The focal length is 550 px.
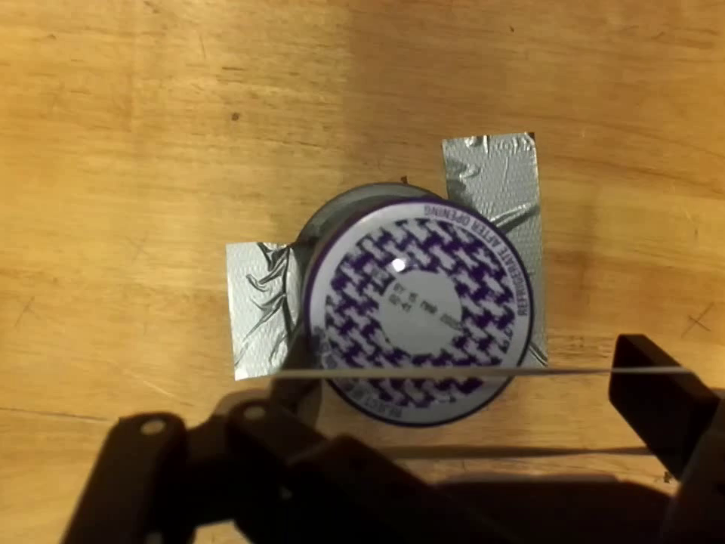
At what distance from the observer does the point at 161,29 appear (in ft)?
0.923

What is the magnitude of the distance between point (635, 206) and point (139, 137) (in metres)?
0.260

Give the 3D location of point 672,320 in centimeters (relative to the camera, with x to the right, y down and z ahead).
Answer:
(16.5, 2.6, 29.6)

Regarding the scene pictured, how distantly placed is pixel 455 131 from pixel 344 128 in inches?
2.25

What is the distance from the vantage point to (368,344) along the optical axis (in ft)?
0.500

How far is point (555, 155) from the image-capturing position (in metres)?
0.290

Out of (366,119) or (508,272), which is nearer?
(508,272)

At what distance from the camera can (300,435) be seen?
4.14 inches

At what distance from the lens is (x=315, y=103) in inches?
11.24

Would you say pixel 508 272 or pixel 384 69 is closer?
pixel 508 272

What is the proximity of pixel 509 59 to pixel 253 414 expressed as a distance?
0.243m

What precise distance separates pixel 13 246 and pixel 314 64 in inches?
7.10

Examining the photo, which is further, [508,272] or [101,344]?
[101,344]

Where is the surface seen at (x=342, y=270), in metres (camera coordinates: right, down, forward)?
(-0.005, 0.000, 0.151)

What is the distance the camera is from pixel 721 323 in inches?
11.66

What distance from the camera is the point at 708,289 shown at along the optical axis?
29.5 cm

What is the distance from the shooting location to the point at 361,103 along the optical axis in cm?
28.6

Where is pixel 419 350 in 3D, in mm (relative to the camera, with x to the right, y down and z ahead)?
(16, 22, 153)

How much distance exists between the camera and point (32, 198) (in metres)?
0.284

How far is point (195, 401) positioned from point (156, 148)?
5.22 inches
